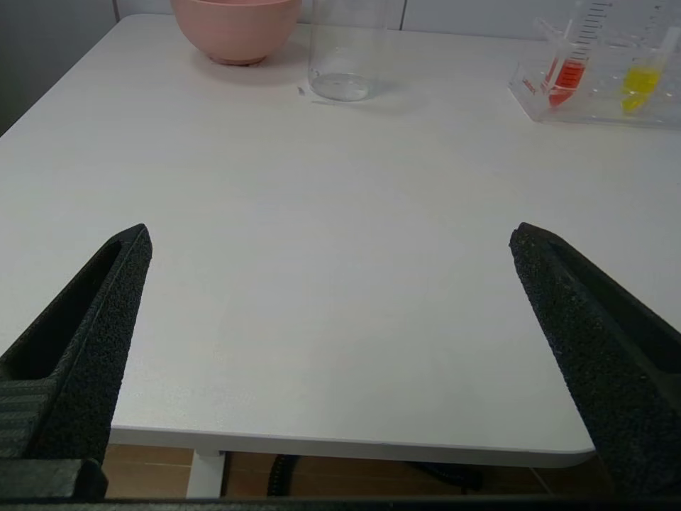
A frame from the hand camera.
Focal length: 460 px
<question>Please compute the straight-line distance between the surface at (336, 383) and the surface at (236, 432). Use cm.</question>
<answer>Approximately 5.6 centimeters</answer>
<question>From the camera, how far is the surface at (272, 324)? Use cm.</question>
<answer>Approximately 26.1 centimeters</answer>
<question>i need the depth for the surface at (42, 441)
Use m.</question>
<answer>Approximately 0.062 meters</answer>
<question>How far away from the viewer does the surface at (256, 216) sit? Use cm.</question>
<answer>Approximately 32.6 centimeters</answer>
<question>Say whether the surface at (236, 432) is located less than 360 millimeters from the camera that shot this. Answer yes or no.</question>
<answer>Yes</answer>
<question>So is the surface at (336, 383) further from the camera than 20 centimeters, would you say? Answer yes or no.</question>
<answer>Yes</answer>
